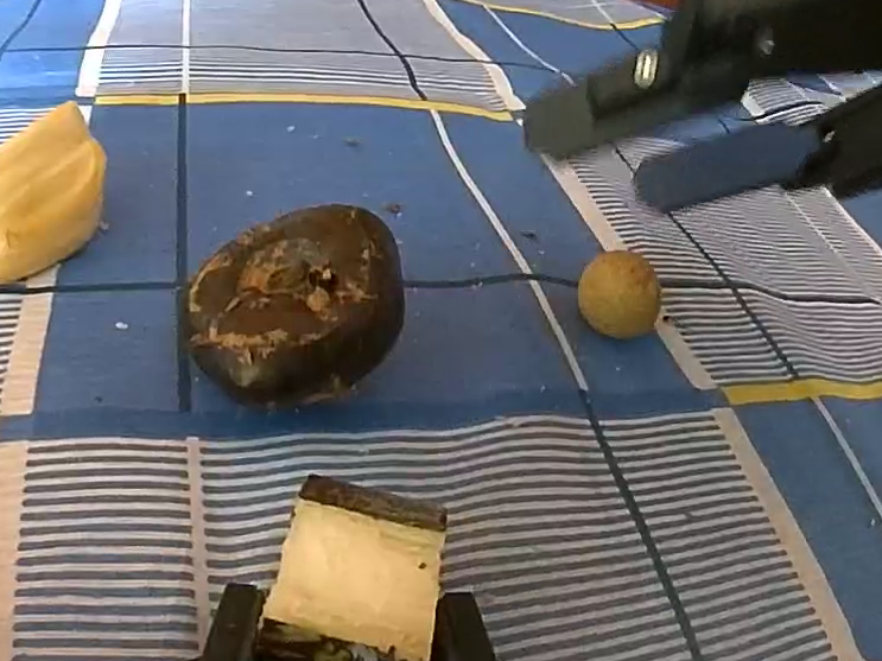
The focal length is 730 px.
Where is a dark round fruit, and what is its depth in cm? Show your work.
Position in the image: (293, 309)
Opposite edges: (184, 325), (402, 289)
Apparent span = √((402 − 184)² + (325 − 289)²) = 221 px
True span ≈ 4.5 cm
Depth = focal length × true span / apparent span = 730 × 4.5 / 221 = 14.9 cm
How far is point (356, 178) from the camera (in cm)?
22.8
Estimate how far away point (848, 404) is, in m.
0.19
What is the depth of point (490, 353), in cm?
17.9
